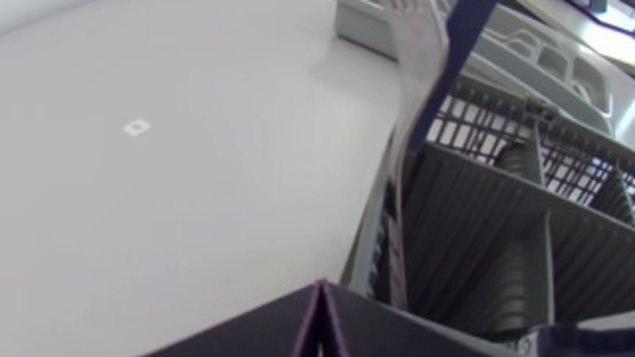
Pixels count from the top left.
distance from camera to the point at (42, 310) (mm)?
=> 192
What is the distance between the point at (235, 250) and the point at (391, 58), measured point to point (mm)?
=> 321
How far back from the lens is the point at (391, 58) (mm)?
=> 485
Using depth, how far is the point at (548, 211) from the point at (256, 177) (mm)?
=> 189
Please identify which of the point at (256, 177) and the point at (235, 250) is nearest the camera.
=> point at (235, 250)
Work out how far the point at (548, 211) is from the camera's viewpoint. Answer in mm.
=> 170
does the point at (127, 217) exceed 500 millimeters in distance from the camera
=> No
